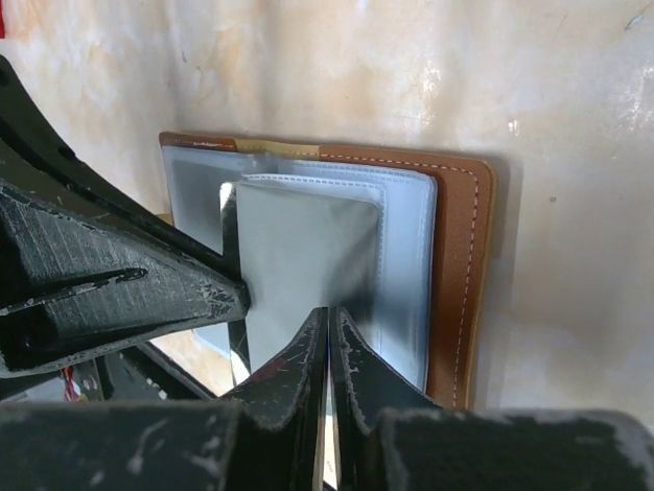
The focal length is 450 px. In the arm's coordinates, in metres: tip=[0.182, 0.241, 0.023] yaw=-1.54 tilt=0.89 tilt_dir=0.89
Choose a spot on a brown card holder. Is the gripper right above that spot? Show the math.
Brown card holder: pixel (463, 174)
Going straight down, the gripper lands at: (356, 303)
Error right in the image ≈ 0.038 m
Error up in the image ≈ 0.050 m
Image right, in the arm's axes = (cos(yaw), sin(yaw)) = (cos(-1.54), sin(-1.54)) = (0.031, -1.000)
Image up, in the arm's axes = (-sin(yaw), cos(yaw)) = (1.000, 0.031)
Move = error right × image right + error up × image up = 0.038 × (0.031, -1.000) + 0.050 × (1.000, 0.031) = (0.051, -0.036) m
Goal = tip + move = (0.182, 0.241) + (0.051, -0.036) = (0.233, 0.205) m
Length of the move = √(0.051² + (-0.036)²) = 0.062 m
Lined up (within 0.02 m)? 0.062 ≥ 0.02, so no
